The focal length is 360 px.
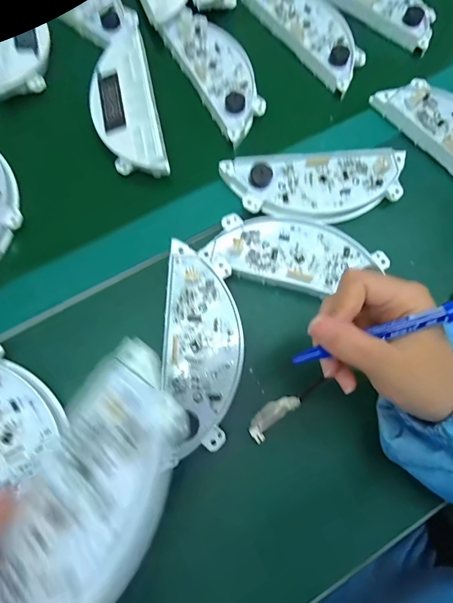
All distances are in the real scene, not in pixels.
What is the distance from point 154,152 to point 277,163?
4.66 inches

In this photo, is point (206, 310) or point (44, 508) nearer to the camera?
point (44, 508)

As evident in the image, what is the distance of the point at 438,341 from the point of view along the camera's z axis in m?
0.22

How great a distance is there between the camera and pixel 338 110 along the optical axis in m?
0.49

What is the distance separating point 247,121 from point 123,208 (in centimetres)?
23.5

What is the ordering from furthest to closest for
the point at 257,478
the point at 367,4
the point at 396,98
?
the point at 367,4 → the point at 396,98 → the point at 257,478

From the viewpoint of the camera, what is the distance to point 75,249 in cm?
51.0

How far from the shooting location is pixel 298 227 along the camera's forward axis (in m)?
0.33

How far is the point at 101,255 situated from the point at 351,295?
1.344 ft

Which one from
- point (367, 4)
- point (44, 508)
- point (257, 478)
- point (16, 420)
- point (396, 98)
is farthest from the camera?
point (367, 4)

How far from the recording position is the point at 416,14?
1.370ft

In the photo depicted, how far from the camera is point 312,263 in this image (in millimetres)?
322

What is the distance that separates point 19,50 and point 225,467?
482 millimetres

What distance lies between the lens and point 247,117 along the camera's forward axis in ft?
1.23

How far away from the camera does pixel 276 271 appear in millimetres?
320

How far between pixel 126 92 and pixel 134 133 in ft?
0.18

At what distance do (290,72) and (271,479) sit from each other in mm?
491

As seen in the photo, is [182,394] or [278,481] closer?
[182,394]

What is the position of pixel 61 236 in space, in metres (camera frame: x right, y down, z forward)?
(-0.230, -0.091, 0.503)

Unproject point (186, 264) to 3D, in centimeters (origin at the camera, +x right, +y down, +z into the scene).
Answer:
(-3.4, -3.2, 30.9)

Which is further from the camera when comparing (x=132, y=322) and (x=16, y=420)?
(x=132, y=322)

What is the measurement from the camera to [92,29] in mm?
423

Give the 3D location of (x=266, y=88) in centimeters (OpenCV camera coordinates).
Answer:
(5.6, -29.9, 50.6)
